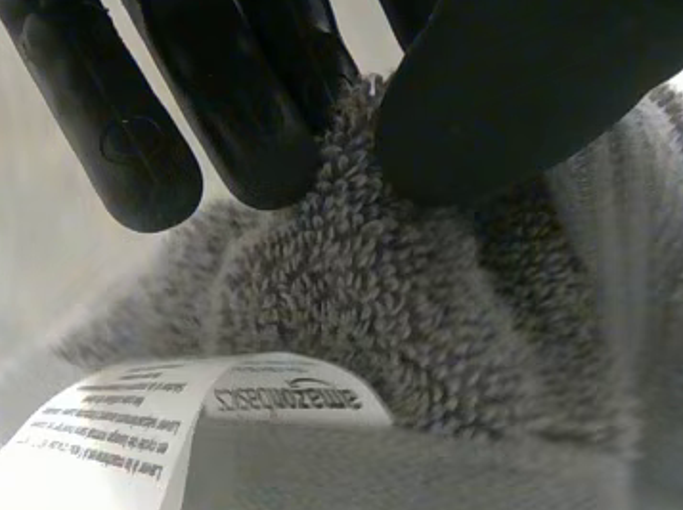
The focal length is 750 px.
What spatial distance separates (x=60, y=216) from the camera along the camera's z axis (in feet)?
2.304

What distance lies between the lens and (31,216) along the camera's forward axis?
696 millimetres

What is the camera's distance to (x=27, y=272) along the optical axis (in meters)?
0.709

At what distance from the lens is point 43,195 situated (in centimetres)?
69.3

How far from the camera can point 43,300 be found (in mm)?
720

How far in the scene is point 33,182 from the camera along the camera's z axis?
0.688 m

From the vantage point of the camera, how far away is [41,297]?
719mm

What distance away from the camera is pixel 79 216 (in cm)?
70.6
